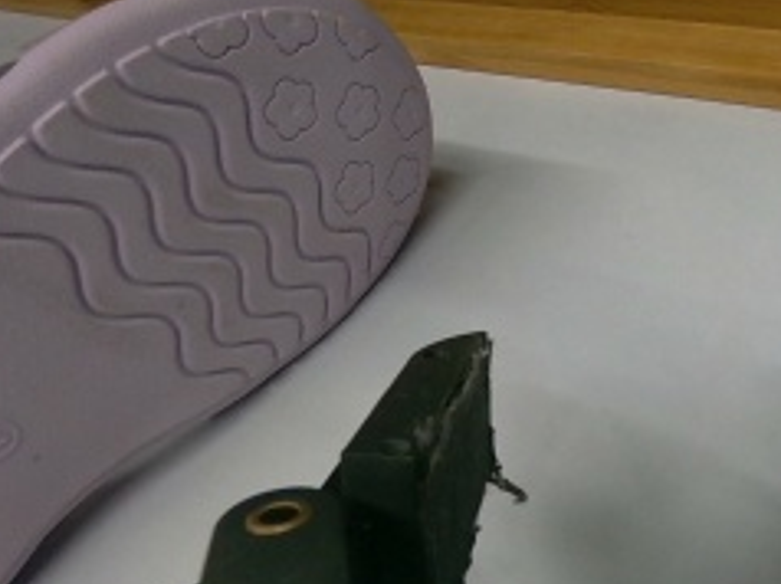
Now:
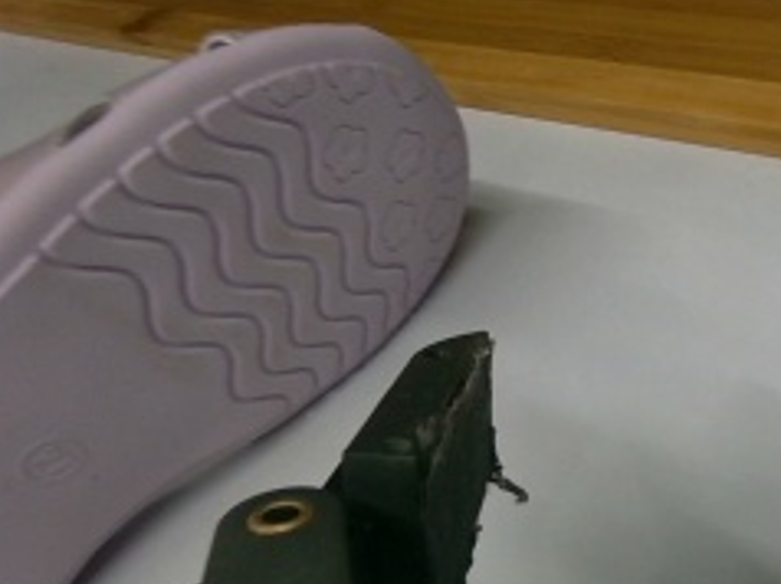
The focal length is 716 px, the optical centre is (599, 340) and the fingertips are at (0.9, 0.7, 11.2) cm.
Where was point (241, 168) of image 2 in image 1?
[170, 125]
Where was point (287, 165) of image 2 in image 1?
[223, 122]
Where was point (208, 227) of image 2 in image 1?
[138, 189]
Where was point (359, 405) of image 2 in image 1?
[325, 376]
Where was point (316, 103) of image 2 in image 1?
[252, 53]
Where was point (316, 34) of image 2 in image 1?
out of view
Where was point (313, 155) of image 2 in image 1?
[252, 111]
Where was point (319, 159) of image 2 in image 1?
[260, 115]
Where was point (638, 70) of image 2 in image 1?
[614, 20]
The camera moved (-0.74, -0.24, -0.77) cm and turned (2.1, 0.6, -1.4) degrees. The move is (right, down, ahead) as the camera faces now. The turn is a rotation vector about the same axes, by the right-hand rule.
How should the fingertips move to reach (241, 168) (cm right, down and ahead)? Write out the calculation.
Match in image 1: (170, 125)
Lens distortion: small
With the camera's turn undone = (170, 125) rotated by (-2.1, -0.6, 1.4) degrees = (169, 142)
Disparity in x = 169 - 241 = -72 px
Pixels from centre = 169 - 599 = -430 px
Depth = (focal length * move right - pixels from centre * move ahead) / disparity = (716 * (-0.74) - (-430) * (-0.77)) / (-72) = (-529.84 - 331.1) / (-72) = -860.94 / (-72) = 12.0 cm
Right of the camera = (x - centre x) * depth / focal length = (241 - 599) * 12.0 / 716 = -6.0 cm
Down from the camera = (y - centre y) * depth / focal length = (168 - 340) * 12.0 / 716 = -2.9 cm
Offset = (right, down, depth) - fingertips = (-6.0, -2.9, 12.0) - (0.9, 0.7, 11.2) = (-6.9, -3.6, 0.8) cm
Would the fingertips close on that exact spot? no
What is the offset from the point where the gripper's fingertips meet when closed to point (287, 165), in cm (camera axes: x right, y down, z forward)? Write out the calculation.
Match in image 1: (223, 122)
Lens distortion: small
With the camera's turn undone = (223, 122) rotated by (-2.1, -0.6, 1.4) degrees = (223, 140)
Disparity in x = 223 - 287 = -64 px
Pixels from centre = 223 - 599 = -376 px
Depth = (focal length * move right - pixels from centre * move ahead) / disparity = (716 * (-0.74) - (-376) * (-0.77)) / (-64) = (-529.84 - 289.52) / (-64) = -819.36 / (-64) = 12.8 cm
Right of the camera = (x - centre x) * depth / focal length = (287 - 599) * 12.8 / 716 = -5.6 cm
Down from the camera = (y - centre y) * depth / focal length = (165 - 340) * 12.8 / 716 = -3.1 cm
Offset = (right, down, depth) - fingertips = (-5.6, -3.1, 12.8) - (0.9, 0.7, 11.2) = (-6.5, -3.8, 1.6) cm
Would the fingertips close on that exact spot? no
